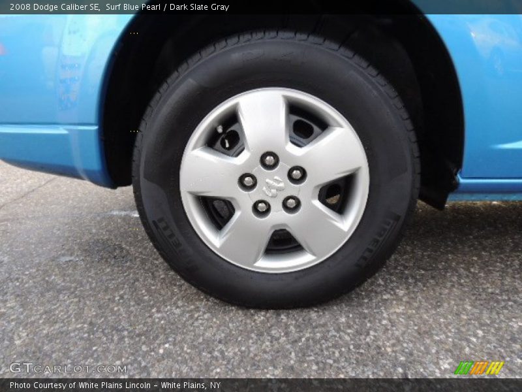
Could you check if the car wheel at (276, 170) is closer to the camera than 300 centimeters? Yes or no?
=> Yes
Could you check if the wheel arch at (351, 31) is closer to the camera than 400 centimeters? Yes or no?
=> Yes
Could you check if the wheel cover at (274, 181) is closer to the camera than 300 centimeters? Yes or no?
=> Yes
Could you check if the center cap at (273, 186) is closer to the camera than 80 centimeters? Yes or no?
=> No
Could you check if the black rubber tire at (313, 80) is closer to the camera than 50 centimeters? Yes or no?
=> No
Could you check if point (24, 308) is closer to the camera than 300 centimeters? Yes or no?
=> Yes
